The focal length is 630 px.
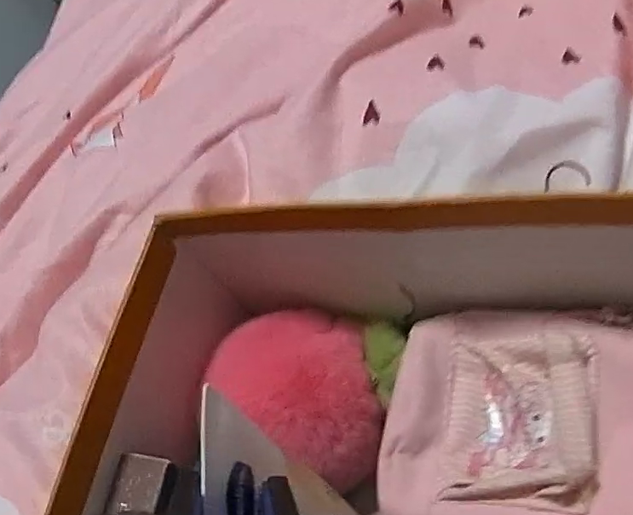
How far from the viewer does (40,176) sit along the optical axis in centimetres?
52.5

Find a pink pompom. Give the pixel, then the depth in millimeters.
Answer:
(296, 396), 246 millimeters

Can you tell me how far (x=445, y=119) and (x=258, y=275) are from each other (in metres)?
0.127

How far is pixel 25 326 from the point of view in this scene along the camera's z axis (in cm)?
37.0

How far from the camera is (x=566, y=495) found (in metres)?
0.190

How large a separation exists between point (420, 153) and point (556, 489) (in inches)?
7.03

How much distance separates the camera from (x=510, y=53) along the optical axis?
0.344 m

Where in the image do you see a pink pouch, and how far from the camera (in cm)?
(543, 431), 20.5 cm

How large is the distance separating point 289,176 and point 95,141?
201 mm

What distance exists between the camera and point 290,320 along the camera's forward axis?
10.61 inches

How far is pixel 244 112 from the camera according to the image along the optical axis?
1.305 feet

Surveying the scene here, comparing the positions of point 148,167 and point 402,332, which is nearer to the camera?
point 402,332

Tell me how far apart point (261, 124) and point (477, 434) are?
0.743ft

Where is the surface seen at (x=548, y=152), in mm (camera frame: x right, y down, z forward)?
(114, -53, 297)

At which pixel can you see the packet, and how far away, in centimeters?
(237, 448), 13.7 centimeters

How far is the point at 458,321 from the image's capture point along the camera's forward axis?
24.4 cm

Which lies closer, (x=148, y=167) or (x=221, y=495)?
(x=221, y=495)

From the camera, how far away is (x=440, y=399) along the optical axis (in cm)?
22.8

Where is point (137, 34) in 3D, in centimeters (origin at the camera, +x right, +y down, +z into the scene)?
(-16.6, -22.0, 57.7)

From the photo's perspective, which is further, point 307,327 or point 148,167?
point 148,167
